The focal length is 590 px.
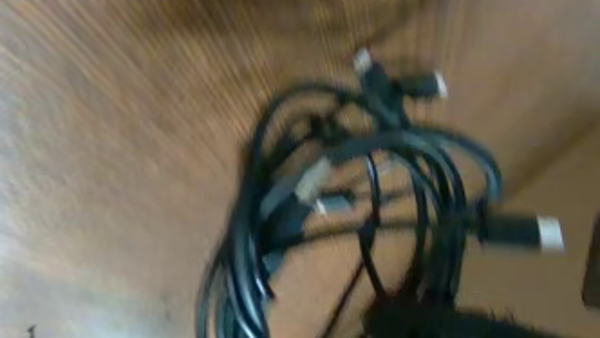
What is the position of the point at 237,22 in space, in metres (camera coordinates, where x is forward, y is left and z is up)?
(0.182, 0.019, 0.044)

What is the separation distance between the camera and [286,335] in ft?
2.05

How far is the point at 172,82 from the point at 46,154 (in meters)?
0.04

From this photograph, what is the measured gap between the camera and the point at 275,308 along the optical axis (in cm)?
50.4

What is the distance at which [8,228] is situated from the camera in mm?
180

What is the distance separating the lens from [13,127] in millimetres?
151

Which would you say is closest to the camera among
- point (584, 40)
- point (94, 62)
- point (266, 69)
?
point (94, 62)

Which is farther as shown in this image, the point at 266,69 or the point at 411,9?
the point at 411,9

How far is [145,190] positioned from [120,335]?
0.432ft

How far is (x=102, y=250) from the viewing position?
9.05 inches

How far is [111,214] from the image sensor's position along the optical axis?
0.700ft

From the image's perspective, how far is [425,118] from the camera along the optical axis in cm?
37.4

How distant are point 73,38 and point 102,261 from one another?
11.9 centimetres

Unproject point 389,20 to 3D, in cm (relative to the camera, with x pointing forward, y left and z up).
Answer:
(24.6, -3.6, 6.0)

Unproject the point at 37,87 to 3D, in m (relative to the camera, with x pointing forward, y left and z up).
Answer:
(0.147, 0.067, 0.021)

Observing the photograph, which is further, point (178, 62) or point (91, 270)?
point (91, 270)

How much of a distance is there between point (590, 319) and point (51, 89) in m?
0.92

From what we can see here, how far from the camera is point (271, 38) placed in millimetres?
200

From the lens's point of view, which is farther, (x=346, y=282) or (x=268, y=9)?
(x=346, y=282)

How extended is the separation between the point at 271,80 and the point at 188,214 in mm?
75

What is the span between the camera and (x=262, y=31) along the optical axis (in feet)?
0.64

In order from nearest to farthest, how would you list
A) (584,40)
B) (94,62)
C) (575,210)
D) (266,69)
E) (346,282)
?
(94,62) → (266,69) → (584,40) → (346,282) → (575,210)

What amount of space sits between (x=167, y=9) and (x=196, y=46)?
20mm
